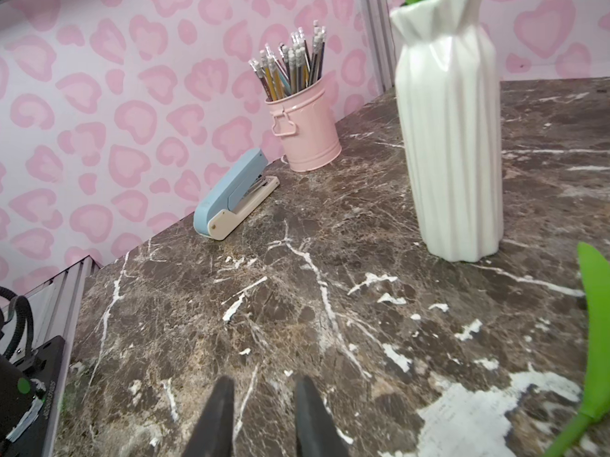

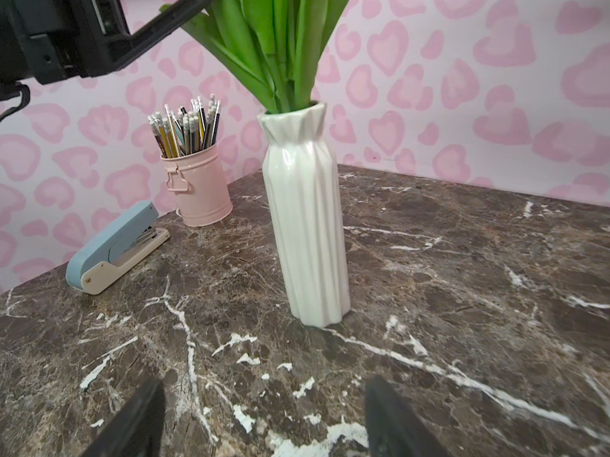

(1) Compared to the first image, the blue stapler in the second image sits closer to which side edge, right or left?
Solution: left
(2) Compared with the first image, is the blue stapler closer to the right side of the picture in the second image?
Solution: no
